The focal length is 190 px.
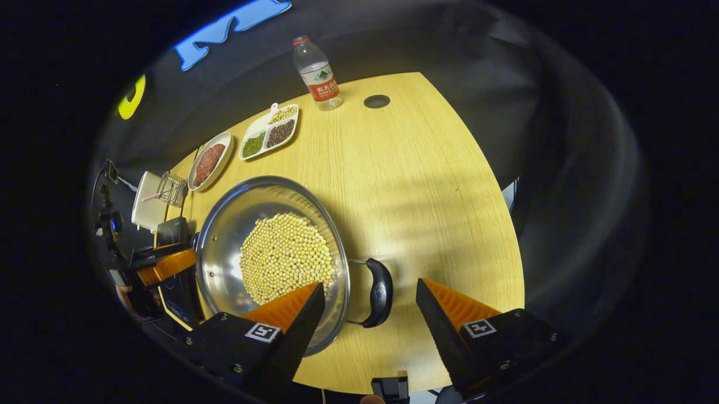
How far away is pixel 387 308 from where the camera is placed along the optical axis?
150mm

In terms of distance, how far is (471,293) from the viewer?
0.585 feet

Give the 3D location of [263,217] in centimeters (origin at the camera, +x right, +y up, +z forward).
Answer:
(-15.9, -2.7, 27.7)

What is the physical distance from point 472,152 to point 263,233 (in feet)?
1.235

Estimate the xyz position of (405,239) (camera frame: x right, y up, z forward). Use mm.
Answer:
(60, -55, 231)

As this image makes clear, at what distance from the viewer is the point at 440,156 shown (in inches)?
10.62

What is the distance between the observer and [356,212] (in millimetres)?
263

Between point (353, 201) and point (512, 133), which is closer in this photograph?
point (353, 201)

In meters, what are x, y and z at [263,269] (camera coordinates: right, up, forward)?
(-0.155, -0.122, 0.252)

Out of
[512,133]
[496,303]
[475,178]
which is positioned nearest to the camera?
[496,303]

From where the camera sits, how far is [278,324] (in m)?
0.074

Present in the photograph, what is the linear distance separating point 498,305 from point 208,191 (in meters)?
0.657

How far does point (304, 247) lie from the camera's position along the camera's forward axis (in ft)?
0.828

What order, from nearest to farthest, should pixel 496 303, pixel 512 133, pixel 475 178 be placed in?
1. pixel 496 303
2. pixel 475 178
3. pixel 512 133

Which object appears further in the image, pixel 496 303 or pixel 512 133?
pixel 512 133

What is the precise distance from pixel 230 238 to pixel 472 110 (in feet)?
2.271

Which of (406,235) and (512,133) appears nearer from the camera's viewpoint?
(406,235)

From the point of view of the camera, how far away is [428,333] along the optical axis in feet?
0.554

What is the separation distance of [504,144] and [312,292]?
695 millimetres

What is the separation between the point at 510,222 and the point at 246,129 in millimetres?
674

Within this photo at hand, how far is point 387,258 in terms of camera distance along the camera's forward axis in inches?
8.91

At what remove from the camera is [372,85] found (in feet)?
1.315

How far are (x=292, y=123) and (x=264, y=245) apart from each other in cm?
30.4
